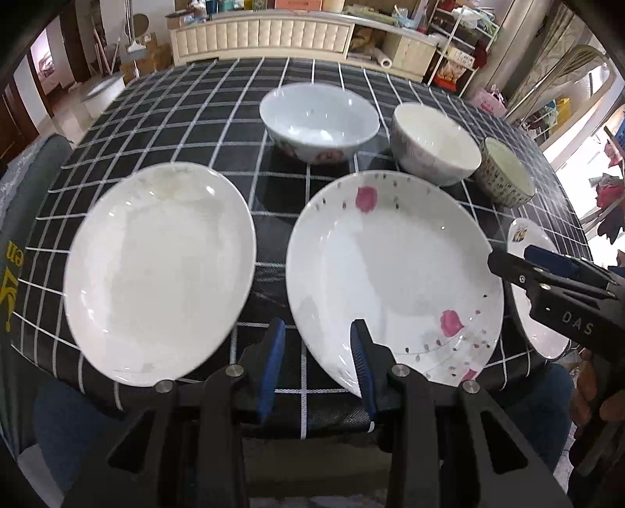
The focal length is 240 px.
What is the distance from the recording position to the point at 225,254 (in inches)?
6.25

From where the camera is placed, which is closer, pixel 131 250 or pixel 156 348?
pixel 156 348

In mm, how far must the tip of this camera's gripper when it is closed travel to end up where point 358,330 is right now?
34

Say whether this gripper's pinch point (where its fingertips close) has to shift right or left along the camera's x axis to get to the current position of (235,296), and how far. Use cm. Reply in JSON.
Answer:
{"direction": "left", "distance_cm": 4.9}

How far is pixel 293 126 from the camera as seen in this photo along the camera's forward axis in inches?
8.48

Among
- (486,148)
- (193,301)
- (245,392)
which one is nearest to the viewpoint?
(245,392)

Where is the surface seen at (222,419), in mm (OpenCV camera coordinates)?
(-26, 43, 52)

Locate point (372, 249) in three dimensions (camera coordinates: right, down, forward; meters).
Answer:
(0.044, -0.010, 0.186)

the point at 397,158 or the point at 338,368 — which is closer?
the point at 338,368

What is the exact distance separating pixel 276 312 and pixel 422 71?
182.4 centimetres

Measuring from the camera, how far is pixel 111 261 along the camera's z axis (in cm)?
14.5

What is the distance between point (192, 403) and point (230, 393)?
14 millimetres

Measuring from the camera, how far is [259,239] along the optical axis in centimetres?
18.3

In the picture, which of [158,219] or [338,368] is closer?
[338,368]

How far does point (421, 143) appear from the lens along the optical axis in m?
0.243

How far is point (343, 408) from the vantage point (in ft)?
0.465

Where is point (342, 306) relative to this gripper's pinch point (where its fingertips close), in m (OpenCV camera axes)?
(0.018, -0.004, 0.033)

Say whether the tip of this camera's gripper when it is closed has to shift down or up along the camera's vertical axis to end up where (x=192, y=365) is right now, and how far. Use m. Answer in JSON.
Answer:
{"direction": "down", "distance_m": 0.023}

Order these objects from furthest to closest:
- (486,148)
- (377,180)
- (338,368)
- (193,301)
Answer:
(486,148)
(377,180)
(193,301)
(338,368)

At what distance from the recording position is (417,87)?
358 mm

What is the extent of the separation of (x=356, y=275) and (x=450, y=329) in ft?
0.303

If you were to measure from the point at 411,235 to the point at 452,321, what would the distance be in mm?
82

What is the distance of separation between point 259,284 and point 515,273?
0.177 m

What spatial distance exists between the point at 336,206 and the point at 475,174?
216 millimetres

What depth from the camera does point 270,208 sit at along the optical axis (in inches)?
7.70

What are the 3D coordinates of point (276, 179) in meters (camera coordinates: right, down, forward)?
(-0.037, -0.077, 0.209)

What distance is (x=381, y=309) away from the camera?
169 mm
